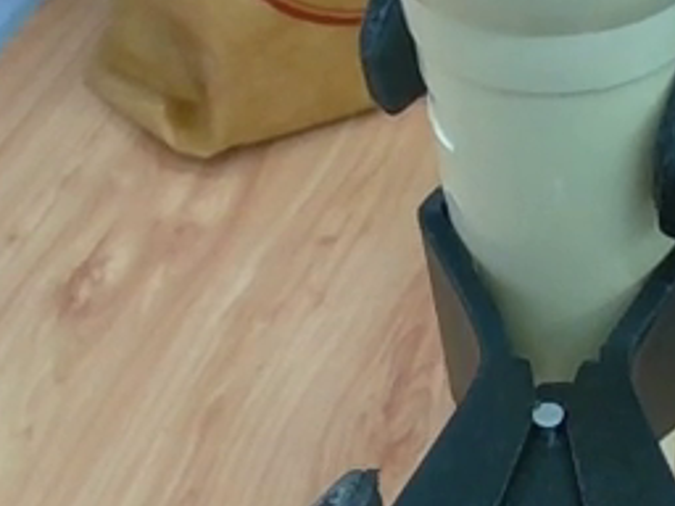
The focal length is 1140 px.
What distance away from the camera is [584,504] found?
0.394 ft

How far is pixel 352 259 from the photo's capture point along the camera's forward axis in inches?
22.97

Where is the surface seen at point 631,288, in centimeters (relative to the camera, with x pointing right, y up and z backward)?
(3.9, -0.4, -14.6)

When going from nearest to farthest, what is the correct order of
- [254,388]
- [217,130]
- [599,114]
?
[599,114], [254,388], [217,130]

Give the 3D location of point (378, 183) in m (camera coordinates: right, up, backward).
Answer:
(0.024, 0.036, -0.617)

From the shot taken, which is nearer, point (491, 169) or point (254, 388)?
point (491, 169)

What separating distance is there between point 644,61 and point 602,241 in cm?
2.6

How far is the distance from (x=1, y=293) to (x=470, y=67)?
524mm

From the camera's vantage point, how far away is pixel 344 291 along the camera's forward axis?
0.570m

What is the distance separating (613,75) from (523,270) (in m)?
0.033

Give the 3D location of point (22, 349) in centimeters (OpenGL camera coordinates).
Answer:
(-14.8, -4.8, -58.5)

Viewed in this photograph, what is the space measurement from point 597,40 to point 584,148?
1.5 centimetres

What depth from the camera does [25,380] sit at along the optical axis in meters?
0.573

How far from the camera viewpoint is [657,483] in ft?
0.397

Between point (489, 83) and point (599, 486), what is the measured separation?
4.6 centimetres

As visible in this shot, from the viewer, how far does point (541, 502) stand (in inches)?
4.86

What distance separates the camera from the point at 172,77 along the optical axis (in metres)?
0.660

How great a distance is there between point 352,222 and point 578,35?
1.592 ft

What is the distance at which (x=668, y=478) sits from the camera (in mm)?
121

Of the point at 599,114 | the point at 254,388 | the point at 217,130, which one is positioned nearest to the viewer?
the point at 599,114

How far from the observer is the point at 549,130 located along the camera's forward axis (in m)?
0.127

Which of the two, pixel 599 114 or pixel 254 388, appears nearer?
pixel 599 114
